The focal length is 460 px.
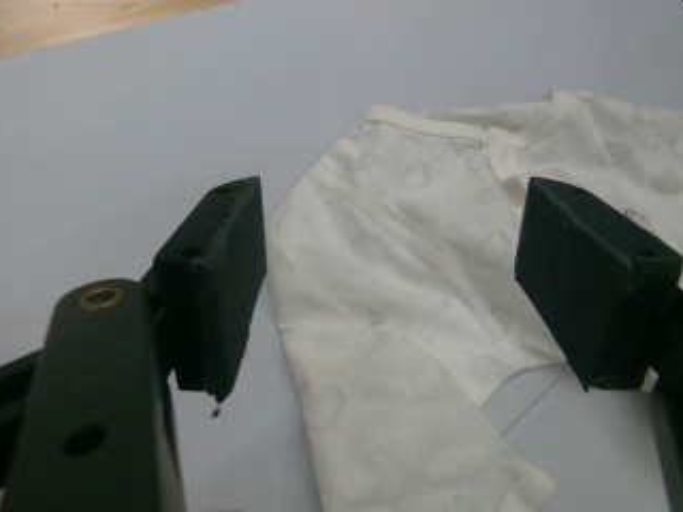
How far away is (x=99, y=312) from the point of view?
0.242ft

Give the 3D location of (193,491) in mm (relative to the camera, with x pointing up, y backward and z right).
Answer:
(-79, -156, -49)

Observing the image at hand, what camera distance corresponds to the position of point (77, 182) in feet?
0.708

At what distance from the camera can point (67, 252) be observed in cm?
19.7

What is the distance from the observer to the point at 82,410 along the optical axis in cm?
5.7

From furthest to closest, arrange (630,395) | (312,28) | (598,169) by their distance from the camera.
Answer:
(312,28) → (598,169) → (630,395)

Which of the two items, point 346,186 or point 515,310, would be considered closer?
point 515,310

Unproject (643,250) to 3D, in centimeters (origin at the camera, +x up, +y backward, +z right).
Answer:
(0.1, -7.6, 5.1)

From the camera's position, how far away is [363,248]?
0.218 metres

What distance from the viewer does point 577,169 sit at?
26.2 cm

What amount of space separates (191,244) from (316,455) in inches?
4.50

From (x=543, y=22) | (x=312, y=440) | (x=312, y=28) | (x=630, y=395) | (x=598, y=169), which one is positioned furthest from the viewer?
(x=543, y=22)

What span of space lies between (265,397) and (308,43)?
0.223 meters

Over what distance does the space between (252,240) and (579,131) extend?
0.843ft

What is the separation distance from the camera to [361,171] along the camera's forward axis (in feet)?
0.796

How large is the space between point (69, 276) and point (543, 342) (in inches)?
8.02

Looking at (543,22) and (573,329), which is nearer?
(573,329)

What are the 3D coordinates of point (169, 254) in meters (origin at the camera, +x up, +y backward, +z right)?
(0.000, -0.079, -0.029)

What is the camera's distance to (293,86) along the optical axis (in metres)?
0.270

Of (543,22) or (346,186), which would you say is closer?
(346,186)

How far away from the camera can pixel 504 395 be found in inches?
7.42

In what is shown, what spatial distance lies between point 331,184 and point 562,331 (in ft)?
0.527

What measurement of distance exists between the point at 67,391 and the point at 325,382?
0.425 feet
